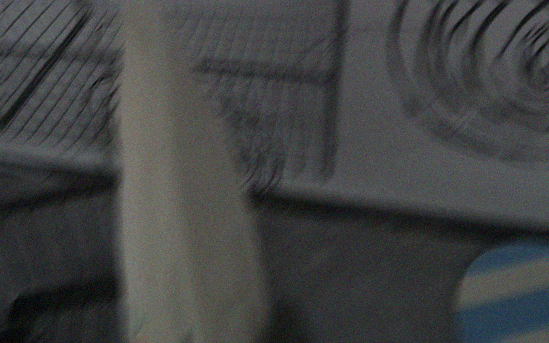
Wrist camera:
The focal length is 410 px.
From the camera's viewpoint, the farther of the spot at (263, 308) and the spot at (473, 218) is the spot at (473, 218).
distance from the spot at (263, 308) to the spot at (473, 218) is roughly 568 millimeters
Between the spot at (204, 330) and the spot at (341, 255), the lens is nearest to the spot at (204, 330).
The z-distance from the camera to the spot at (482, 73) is 423 millimeters.
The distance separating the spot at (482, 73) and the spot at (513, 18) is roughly 64 millimeters.
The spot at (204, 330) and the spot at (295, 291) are 485 millimeters apart.
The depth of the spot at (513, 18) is 369 millimeters.
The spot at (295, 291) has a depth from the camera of 545 millimeters.
